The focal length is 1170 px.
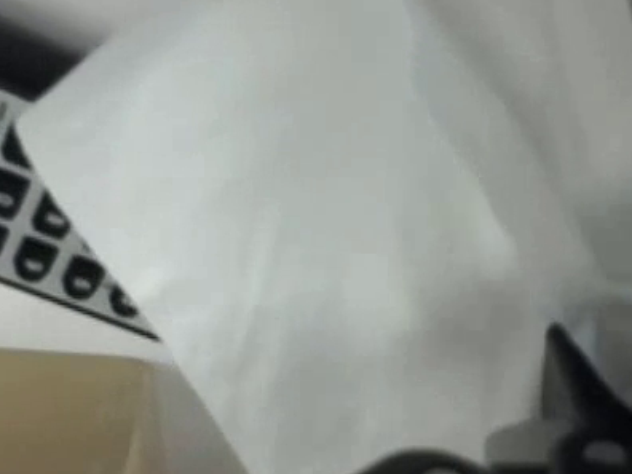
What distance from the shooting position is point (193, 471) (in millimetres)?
306

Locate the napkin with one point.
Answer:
[379, 173]

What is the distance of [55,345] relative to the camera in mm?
275

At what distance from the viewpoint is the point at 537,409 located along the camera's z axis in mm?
161

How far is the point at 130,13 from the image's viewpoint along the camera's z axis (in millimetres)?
208

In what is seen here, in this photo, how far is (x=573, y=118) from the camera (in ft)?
0.490

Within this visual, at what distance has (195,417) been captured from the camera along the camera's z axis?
0.291 meters

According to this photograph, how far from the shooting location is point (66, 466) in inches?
10.10
